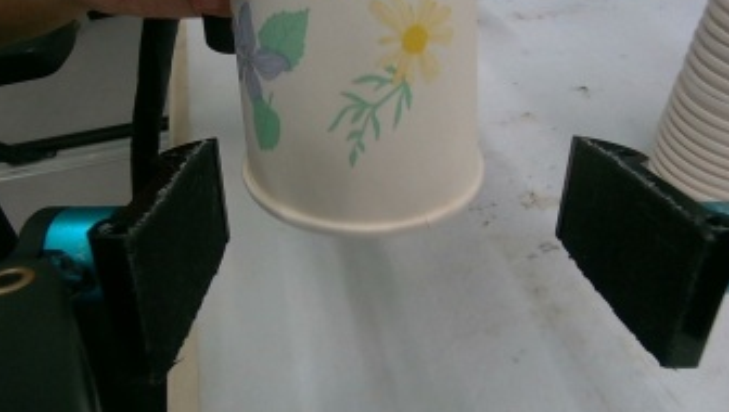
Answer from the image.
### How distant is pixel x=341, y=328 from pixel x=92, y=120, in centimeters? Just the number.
164.7

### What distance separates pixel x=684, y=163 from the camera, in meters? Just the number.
0.223

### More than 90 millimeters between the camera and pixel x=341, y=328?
yes

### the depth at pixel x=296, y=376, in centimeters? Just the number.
18.7

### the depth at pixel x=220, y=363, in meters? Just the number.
0.194

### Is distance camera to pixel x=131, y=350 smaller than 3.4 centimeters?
no

